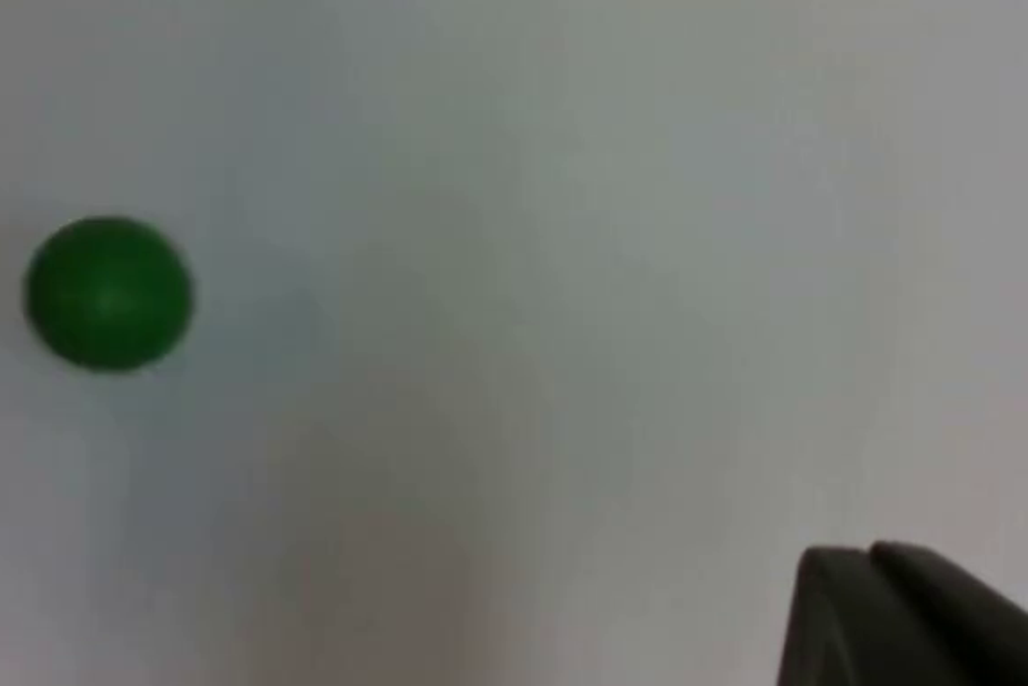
Operator: I'd like to know the width of the ball near (106, 291).
A. 9.6 centimetres B. 4.4 centimetres
Robot: B.
Operator: the depth at the ball near (106, 291)?
A. 29.0 centimetres B. 41.5 centimetres
Robot: A.
